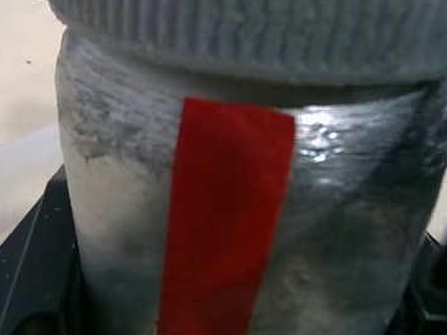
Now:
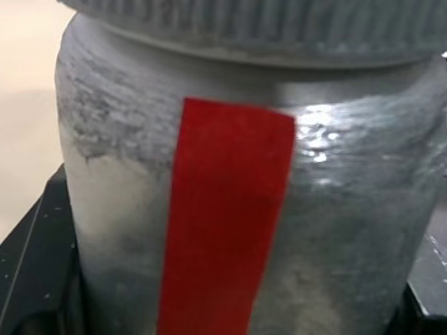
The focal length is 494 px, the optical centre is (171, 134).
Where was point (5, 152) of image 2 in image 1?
hidden
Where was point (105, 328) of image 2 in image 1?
on the gripper
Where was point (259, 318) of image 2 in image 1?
moved
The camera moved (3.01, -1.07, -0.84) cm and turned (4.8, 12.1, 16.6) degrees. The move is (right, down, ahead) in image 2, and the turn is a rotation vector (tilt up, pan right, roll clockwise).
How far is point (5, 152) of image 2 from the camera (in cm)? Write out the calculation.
In image 1: hidden, so can't triangulate
Depth ≈ 33.7 cm
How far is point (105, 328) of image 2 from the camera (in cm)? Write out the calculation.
In image 1: it moves with the camera, so can't triangulate
Depth ≈ 6.3 cm
